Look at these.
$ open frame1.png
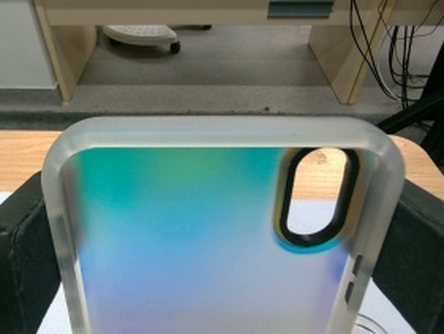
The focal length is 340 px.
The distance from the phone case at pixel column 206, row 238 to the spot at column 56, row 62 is 140.3 cm.
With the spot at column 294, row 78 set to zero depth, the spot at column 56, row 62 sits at -36.7 cm.
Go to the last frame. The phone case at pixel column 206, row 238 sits 7.6 cm from the camera.
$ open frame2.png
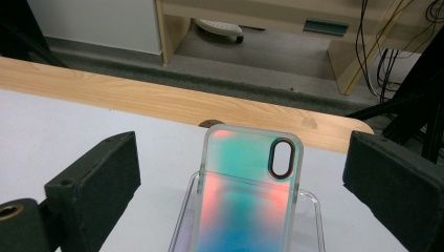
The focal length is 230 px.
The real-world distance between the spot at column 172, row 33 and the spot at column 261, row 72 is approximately 64.8 cm.
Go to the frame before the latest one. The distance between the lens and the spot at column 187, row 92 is 149.0 cm.
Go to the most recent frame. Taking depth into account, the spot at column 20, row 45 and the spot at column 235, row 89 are 121.6 cm apart.
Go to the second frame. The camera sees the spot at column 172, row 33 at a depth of 150.3 cm.
